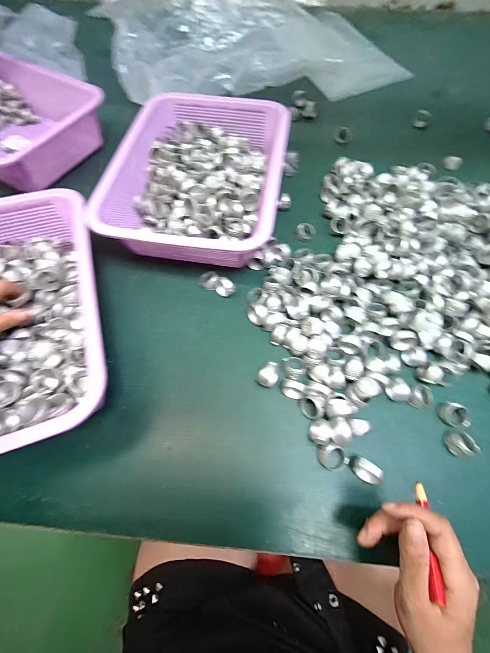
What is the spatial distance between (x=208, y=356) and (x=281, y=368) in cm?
8.8

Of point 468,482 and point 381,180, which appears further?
point 381,180

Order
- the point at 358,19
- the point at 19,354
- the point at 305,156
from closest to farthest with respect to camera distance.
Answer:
the point at 19,354 → the point at 305,156 → the point at 358,19

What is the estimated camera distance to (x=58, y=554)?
0.893m

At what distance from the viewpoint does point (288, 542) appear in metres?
0.261

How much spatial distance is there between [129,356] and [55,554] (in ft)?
3.282

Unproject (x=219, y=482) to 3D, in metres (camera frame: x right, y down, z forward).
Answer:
(-0.026, 0.158, 0.285)

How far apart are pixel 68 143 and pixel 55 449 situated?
1.515ft

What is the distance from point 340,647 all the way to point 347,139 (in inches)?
28.49

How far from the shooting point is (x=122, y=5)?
1.966 ft

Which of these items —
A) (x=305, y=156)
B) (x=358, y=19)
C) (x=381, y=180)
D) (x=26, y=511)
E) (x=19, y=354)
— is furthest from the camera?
(x=358, y=19)

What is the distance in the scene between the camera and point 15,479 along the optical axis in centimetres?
27.8

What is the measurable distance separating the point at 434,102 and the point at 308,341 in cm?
61.0

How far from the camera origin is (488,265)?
0.363 meters

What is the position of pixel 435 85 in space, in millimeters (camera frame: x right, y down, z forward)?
(394, -499, 581)

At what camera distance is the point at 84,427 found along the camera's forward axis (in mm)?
298

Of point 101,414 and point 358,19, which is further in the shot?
point 358,19

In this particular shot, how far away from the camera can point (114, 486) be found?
0.909ft

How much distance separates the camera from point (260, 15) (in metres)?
0.645

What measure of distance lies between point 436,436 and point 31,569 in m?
1.195

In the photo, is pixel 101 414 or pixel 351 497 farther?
pixel 101 414

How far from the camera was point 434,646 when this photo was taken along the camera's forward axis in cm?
18.6

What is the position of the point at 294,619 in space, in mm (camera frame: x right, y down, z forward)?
(55, 326, 313)
